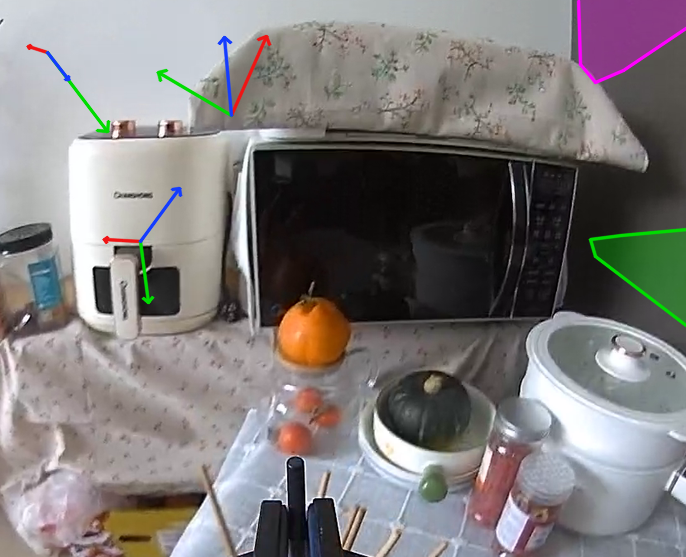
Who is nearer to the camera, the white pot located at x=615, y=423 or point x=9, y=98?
the white pot located at x=615, y=423
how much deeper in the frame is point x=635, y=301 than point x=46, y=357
around 11.3 cm
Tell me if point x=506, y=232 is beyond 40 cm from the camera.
yes
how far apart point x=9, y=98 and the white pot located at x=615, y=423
around 104.5 cm
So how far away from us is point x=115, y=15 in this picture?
around 75.9 cm
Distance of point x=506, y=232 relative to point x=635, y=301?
around 30.1 cm
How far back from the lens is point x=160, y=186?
around 63.8 cm
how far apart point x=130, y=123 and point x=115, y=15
around 28.6 cm
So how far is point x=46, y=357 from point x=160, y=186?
around 30.5 cm
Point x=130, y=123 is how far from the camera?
around 66.6 cm
